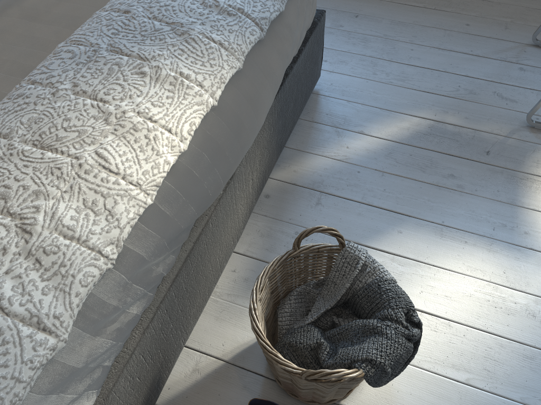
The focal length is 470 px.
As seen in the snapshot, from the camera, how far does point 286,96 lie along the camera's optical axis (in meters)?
1.46

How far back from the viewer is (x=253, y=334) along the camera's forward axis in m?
1.25

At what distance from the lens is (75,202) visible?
2.58 ft

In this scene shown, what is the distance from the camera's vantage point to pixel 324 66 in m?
1.96

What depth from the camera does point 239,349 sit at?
122 centimetres

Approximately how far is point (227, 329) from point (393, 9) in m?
1.75

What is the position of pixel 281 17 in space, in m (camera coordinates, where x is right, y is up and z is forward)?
(0.03, 0.52, 1.27)

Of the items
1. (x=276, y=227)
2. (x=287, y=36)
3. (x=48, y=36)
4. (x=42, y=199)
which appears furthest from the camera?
(x=276, y=227)

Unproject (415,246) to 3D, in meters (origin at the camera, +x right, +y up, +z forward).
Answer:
(0.44, -0.11, 1.41)

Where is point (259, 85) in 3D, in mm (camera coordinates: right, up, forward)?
(-28, 307, 1145)

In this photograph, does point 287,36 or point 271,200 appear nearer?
point 287,36

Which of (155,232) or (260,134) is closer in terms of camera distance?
(155,232)

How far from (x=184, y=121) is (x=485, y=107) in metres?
1.33

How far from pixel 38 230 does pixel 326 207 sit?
0.94 m

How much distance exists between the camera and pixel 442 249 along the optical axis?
140 centimetres

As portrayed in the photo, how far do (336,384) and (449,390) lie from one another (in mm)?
396

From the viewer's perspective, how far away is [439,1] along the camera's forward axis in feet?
7.43

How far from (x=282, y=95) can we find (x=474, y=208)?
27.9 inches

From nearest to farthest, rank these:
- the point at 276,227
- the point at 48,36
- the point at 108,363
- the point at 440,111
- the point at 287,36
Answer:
the point at 108,363, the point at 48,36, the point at 287,36, the point at 276,227, the point at 440,111

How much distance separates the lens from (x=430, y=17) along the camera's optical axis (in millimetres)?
2177

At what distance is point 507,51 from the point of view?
2004mm

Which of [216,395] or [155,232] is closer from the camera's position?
[155,232]

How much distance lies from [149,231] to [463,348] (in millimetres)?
869
